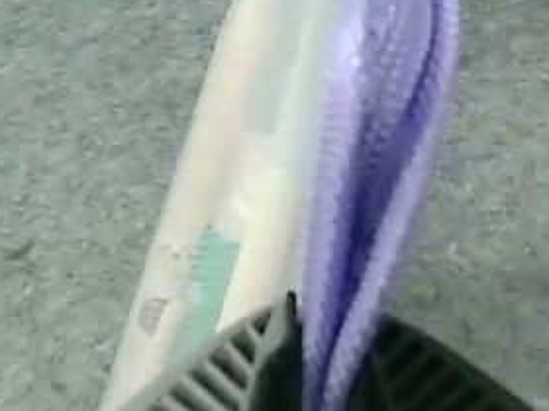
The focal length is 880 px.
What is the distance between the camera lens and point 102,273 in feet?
1.133

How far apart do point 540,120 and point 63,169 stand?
7.79 inches

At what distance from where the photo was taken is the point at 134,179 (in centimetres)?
37.0

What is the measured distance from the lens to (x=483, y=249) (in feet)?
1.040

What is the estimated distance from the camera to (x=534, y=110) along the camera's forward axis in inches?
13.83

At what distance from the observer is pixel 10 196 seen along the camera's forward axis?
1.239 ft

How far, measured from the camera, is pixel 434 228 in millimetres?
327

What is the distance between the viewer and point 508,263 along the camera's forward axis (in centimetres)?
31.2

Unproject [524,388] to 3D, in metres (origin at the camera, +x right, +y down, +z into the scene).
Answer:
(0.081, 0.060, 0.283)

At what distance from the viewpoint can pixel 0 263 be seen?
35.8 centimetres

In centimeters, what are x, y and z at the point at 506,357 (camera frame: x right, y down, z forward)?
(7.7, 5.1, 29.1)

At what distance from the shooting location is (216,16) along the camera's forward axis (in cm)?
42.2

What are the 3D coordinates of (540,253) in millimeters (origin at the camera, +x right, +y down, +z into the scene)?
(95, 17, 311)
